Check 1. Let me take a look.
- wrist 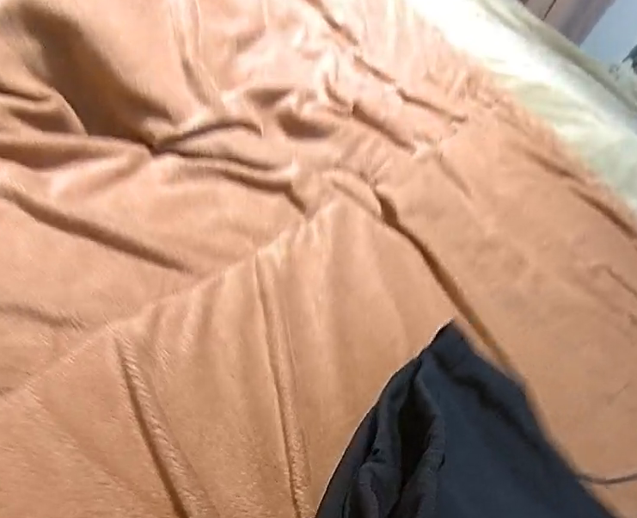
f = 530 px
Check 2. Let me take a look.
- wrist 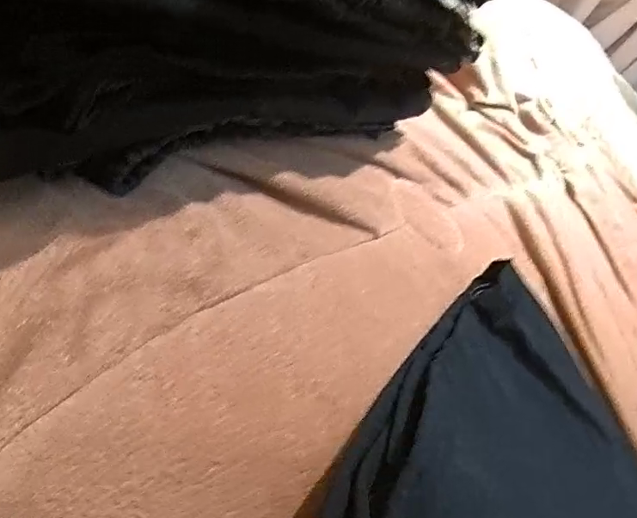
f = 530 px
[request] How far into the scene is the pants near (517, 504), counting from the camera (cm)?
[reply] Close to 19.1 centimeters.
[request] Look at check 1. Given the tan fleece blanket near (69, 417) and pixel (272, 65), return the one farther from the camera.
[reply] Pixel (272, 65), I'd say.
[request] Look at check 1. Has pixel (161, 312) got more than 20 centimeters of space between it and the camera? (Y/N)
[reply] Y
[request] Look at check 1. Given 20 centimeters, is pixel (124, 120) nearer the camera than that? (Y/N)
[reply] N
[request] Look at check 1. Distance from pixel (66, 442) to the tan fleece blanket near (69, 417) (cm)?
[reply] roughly 1.1 centimeters
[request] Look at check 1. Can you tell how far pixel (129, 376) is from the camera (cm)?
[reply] 20.6 centimeters, roughly.
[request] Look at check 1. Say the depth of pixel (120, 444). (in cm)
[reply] Roughly 18.3 centimeters.
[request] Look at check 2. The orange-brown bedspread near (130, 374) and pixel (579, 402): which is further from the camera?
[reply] Pixel (579, 402) is deeper.
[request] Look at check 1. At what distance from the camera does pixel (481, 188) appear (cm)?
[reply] Pixel (481, 188) sits about 45.6 centimeters away.
